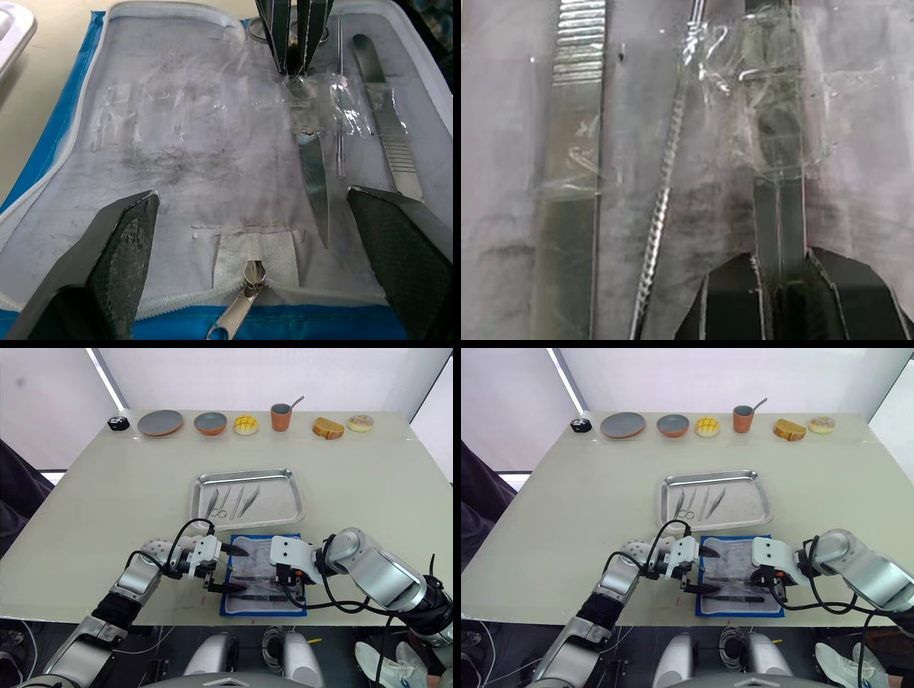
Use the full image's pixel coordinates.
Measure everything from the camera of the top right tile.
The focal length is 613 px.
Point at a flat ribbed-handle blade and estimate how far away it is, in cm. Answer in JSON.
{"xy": [571, 156], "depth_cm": 12.5}
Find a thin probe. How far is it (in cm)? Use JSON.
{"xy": [659, 218], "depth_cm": 12.0}
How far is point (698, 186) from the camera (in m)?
0.120
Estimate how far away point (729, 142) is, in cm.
12.1
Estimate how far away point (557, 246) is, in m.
0.122
